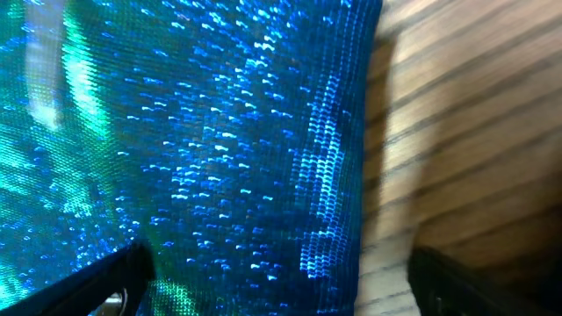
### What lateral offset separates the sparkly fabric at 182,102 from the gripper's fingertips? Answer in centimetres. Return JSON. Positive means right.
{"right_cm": -3.5}

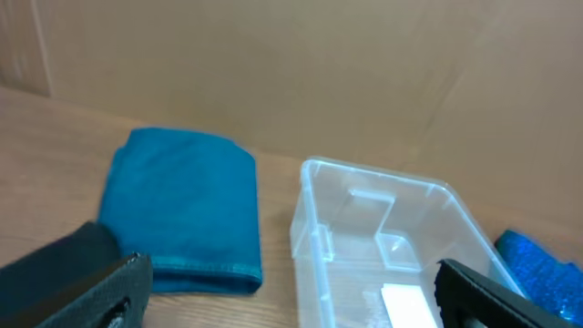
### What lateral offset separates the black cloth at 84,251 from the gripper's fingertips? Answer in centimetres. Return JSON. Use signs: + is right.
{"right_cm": -21.8}

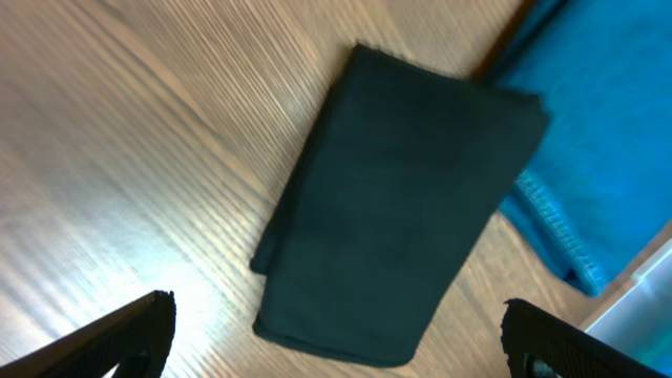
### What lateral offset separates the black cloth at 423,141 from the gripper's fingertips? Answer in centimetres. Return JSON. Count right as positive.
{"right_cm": 5.7}

